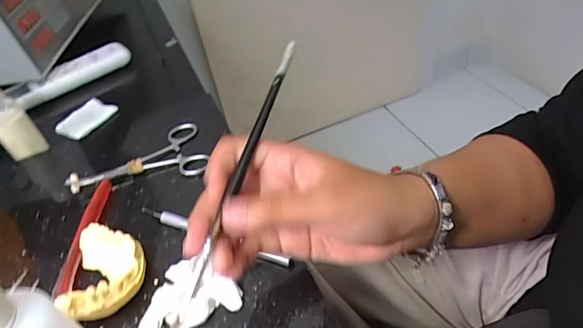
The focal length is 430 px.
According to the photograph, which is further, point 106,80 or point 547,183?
point 106,80

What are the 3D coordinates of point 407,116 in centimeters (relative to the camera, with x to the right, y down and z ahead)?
(45.6, -18.5, 168.5)

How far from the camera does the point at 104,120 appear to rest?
49.6cm

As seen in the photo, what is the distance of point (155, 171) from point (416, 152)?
1.509 m

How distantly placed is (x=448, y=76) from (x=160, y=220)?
1582mm

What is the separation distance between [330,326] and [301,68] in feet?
4.223

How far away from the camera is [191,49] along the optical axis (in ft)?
3.779

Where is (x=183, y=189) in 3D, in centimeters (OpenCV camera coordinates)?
(-9.3, 2.2, 36.8)

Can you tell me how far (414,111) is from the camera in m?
1.693

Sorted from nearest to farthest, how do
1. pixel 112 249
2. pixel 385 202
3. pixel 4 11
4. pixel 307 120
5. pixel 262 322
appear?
pixel 385 202
pixel 262 322
pixel 112 249
pixel 4 11
pixel 307 120

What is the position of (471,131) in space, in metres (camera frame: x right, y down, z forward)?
(0.749, -0.134, 1.780)

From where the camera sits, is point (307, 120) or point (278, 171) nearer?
point (278, 171)

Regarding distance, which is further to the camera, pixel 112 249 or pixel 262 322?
pixel 112 249

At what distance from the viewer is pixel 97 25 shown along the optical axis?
77.7 cm

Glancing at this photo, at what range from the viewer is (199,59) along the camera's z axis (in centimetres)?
118.4

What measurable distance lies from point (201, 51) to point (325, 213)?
3.399 feet

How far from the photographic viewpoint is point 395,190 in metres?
0.251

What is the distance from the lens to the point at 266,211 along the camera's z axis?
0.225 m

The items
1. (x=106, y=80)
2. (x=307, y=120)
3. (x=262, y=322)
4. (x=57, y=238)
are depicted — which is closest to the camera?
(x=262, y=322)

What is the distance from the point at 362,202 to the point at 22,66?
48.3 cm

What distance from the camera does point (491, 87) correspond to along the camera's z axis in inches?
65.83

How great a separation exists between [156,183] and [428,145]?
155.0 cm

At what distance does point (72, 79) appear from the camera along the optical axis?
0.550 m
